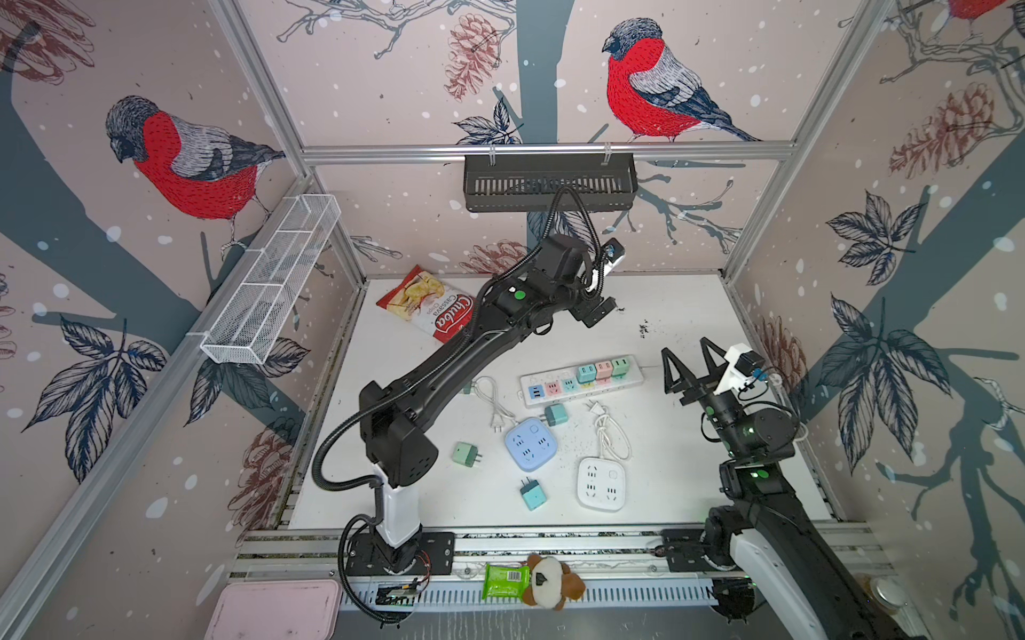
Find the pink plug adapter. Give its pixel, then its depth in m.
(604, 369), 0.936 m
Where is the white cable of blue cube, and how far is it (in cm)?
(494, 404), 94.8 cm
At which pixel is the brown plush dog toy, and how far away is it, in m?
(553, 583), 0.689 m
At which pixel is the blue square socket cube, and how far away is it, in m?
(531, 444), 0.863 m
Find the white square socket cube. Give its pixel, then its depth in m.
(602, 481), 0.810 m
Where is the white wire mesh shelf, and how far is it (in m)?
(246, 333), 0.706 m
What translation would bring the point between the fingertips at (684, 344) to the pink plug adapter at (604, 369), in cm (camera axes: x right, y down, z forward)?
-10.6, 7.9, 20.9
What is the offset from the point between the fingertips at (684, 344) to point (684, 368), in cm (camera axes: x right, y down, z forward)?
-2.8, 3.4, -6.9
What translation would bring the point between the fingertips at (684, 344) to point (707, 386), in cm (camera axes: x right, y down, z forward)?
0.3, 6.2, -8.4
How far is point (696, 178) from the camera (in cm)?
103.2
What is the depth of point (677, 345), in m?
1.06
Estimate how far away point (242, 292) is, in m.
0.72
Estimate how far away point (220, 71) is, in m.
0.73
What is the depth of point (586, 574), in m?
0.73
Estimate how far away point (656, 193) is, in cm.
105.9
